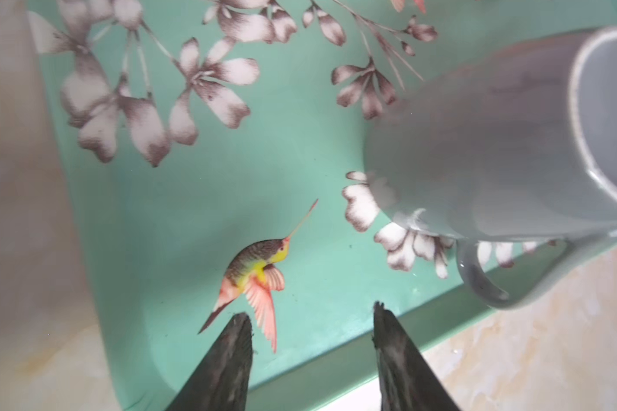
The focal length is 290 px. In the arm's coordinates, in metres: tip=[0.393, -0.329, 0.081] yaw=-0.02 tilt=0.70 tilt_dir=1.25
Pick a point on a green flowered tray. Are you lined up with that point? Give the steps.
Green flowered tray: pixel (225, 51)
Spot straight below the gripper: (281, 291)
Offset right in the picture ≈ -0.034 m
Offset up in the picture ≈ 0.124 m
Picture right, in the arm's axes = (cos(yaw), sin(yaw)) = (cos(-0.02), sin(-0.02)) = (1.000, -0.020)
Picture up, in the arm's axes = (-sin(yaw), cos(yaw)) = (0.020, 1.000)
Move = offset right × picture right + offset up × picture up = -0.034 × (1.000, -0.020) + 0.124 × (0.020, 1.000) = (-0.032, 0.125) m
New position = tip + move = (0.393, -0.329) + (-0.032, 0.125) = (0.361, -0.204) m
Length of the move = √((-0.032)² + 0.125²) = 0.129 m
Lined up (within 0.02 m)? 0.129 ≥ 0.02, so no
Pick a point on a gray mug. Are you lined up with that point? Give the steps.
Gray mug: pixel (525, 148)
Spot straight below the gripper: (281, 291)
Offset right in the picture ≈ 0.061 m
Offset up in the picture ≈ 0.054 m
Picture right, in the arm's axes = (cos(yaw), sin(yaw)) = (cos(-0.02), sin(-0.02)) = (1.000, -0.020)
Picture up, in the arm's axes = (-sin(yaw), cos(yaw)) = (0.020, 1.000)
Move = offset right × picture right + offset up × picture up = 0.061 × (1.000, -0.020) + 0.054 × (0.020, 1.000) = (0.062, 0.053) m
New position = tip + move = (0.393, -0.329) + (0.062, 0.053) = (0.455, -0.276) m
Length of the move = √(0.062² + 0.053²) = 0.082 m
Lined up (within 0.02 m)? 0.082 ≥ 0.02, so no
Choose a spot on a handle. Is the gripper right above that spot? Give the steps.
Handle: pixel (586, 246)
Spot straight below the gripper: (281, 291)
Offset right in the picture ≈ 0.096 m
Offset up in the picture ≈ 0.025 m
Picture right, in the arm's axes = (cos(yaw), sin(yaw)) = (cos(-0.02), sin(-0.02)) = (1.000, -0.020)
Picture up, in the arm's axes = (-sin(yaw), cos(yaw)) = (0.020, 1.000)
Move = offset right × picture right + offset up × picture up = 0.096 × (1.000, -0.020) + 0.025 × (0.020, 1.000) = (0.097, 0.023) m
New position = tip + move = (0.393, -0.329) + (0.097, 0.023) = (0.490, -0.306) m
Length of the move = √(0.097² + 0.023²) = 0.100 m
Lined up (within 0.02 m)? 0.100 ≥ 0.02, so no
